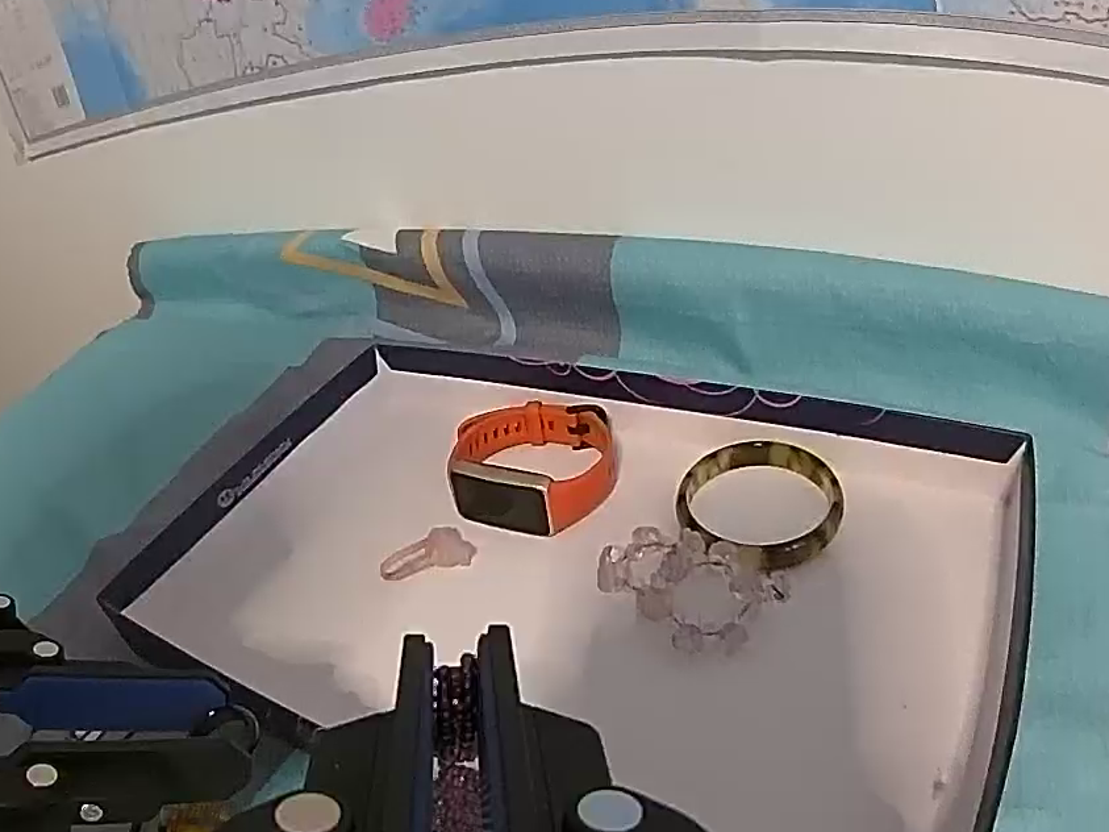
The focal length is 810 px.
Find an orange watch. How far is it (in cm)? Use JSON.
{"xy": [497, 495], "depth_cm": 29.7}
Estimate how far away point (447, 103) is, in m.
0.408
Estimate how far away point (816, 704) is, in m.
0.211
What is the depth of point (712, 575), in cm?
25.4
